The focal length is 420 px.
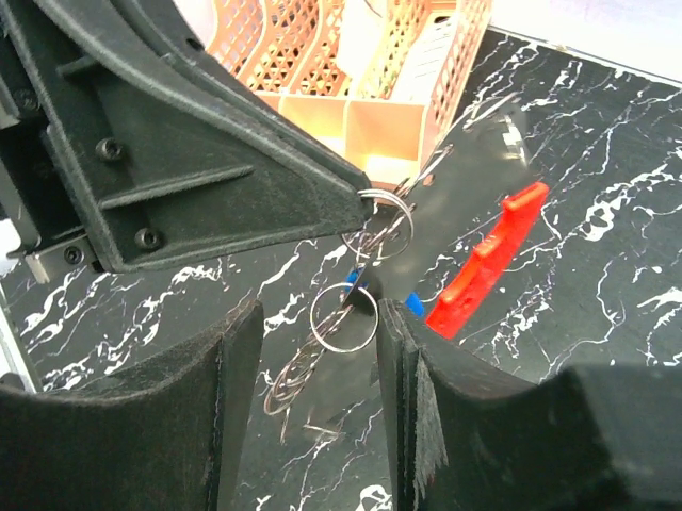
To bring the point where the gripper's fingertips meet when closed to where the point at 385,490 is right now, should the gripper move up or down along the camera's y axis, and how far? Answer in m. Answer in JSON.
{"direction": "down", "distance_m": 0.169}

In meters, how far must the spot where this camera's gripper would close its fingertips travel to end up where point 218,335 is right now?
0.05

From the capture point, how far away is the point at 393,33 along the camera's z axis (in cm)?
49.1

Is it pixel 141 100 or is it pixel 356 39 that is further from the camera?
pixel 356 39

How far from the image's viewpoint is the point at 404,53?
52.3cm

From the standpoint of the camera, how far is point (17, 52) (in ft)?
0.37

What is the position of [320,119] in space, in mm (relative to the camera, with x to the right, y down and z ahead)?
(-24, -157, 471)

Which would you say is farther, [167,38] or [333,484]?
[333,484]

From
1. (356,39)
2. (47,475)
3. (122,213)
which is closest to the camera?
(47,475)

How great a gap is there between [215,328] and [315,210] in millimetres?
43

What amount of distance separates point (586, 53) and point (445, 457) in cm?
56.6

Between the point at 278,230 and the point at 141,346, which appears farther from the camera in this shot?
the point at 141,346

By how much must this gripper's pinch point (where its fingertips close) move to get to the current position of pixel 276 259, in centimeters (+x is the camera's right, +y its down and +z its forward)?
(-6.5, -1.7, 32.1)

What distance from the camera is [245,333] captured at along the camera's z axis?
11.9cm

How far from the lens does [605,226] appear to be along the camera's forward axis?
0.38 meters

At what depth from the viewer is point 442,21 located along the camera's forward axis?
21.35 inches

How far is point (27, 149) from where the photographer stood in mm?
124

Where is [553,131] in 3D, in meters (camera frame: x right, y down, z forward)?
(0.226, -0.137, 0.443)

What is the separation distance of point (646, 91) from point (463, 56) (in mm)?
194

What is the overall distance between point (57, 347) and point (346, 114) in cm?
44.2

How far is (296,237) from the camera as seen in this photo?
127 millimetres

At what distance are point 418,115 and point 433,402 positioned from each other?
0.38 meters

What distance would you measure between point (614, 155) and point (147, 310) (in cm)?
53.0

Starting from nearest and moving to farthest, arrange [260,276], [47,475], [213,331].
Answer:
1. [47,475]
2. [213,331]
3. [260,276]

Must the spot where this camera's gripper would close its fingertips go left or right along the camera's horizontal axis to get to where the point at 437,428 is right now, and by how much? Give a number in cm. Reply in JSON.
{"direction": "right", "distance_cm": 2.4}

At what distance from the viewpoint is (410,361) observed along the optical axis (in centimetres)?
9.0

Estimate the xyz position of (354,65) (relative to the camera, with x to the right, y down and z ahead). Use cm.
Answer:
(1.5, -22.9, 49.3)
